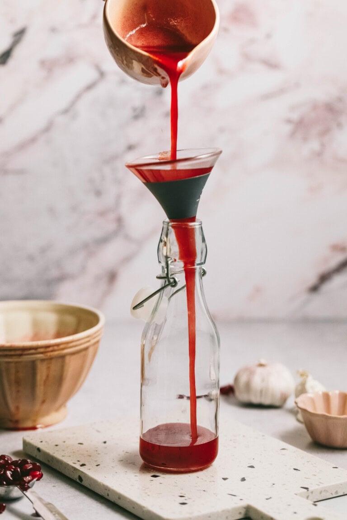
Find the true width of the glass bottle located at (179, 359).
around 2.4in
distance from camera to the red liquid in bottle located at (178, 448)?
around 35.6in
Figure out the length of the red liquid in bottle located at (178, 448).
around 2.5in
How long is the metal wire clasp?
around 2.6in
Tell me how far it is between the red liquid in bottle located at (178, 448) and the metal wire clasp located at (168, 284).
around 5.2in
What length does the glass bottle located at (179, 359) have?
around 8.1in
